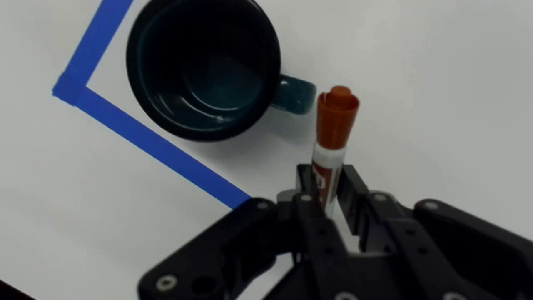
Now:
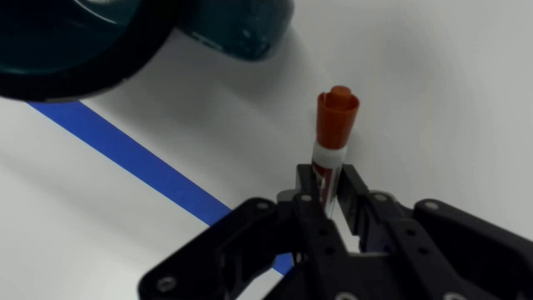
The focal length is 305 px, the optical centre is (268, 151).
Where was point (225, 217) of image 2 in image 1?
on the gripper
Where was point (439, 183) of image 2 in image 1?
[432, 185]
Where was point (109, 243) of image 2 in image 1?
hidden
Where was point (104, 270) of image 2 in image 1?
hidden
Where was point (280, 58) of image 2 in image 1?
[311, 117]
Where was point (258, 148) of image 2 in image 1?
hidden
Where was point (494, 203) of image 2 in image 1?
[478, 196]
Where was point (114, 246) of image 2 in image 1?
hidden
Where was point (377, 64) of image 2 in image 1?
[370, 112]
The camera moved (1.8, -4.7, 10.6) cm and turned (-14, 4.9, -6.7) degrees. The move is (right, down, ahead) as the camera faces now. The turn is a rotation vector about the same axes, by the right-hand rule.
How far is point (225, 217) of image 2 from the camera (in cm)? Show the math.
In image 1: it moves with the camera, so can't triangulate
Depth: about 11.3 cm
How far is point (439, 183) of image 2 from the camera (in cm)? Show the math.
In image 1: (432, 185)
Lens distortion: small
With the camera's turn undone = (432, 185) rotated by (14, -4.9, 6.7) degrees = (399, 127)
Shift in y = 127 - 183 = -56 px
Pixels from centre = 127 - 151 = -24 px
Depth = (focal length * move down - pixels from centre * move ahead) / shift = (305 * (-4.7) - (-24) * 10.6) / (-56) = (-1433.5 - (-254.4)) / (-56) = -1179.1 / (-56) = 21.1 cm
